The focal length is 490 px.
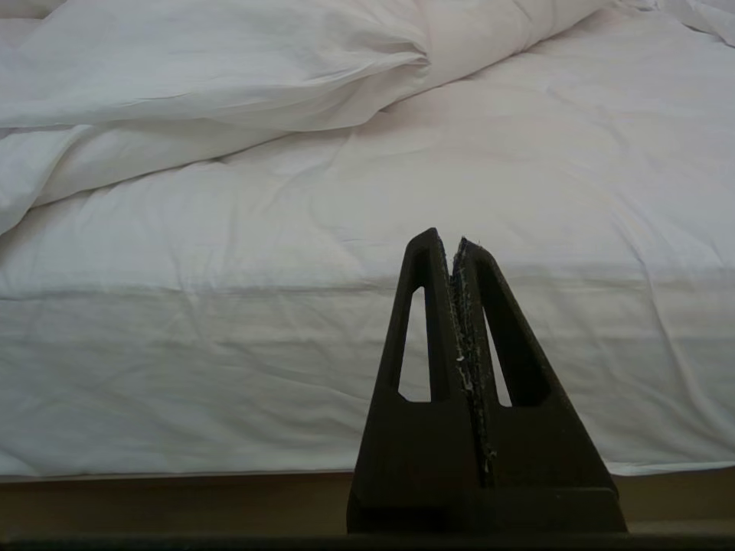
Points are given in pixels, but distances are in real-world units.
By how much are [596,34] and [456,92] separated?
398mm

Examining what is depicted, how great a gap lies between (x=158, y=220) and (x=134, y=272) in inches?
1.99

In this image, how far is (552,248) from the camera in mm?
371

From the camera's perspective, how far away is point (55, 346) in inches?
17.11

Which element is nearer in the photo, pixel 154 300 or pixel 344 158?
pixel 154 300

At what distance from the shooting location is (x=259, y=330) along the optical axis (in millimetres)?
405

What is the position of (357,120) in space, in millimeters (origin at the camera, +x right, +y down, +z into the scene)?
(-9, -157, 504)

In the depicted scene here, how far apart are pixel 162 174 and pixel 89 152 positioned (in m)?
0.061

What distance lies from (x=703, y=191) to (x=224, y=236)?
0.412 m

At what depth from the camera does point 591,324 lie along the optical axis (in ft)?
1.232

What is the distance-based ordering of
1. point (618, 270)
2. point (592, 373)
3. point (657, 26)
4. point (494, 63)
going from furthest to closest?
point (657, 26) > point (494, 63) > point (592, 373) > point (618, 270)

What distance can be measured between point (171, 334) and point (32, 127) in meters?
0.199

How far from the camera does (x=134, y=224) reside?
0.427 m

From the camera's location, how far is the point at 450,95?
620 mm

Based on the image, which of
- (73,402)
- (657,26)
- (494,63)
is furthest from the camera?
(657,26)

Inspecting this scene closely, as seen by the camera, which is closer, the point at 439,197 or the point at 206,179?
the point at 439,197

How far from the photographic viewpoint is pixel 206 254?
406 millimetres

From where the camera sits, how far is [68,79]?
17.00 inches

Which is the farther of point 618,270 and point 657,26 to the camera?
point 657,26

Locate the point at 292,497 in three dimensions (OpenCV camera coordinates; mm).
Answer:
(-91, 270, 608)

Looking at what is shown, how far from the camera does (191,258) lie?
1.329 feet

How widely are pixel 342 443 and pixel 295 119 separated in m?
0.312

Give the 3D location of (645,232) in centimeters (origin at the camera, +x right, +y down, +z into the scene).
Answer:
(22.1, -3.4, 37.2)
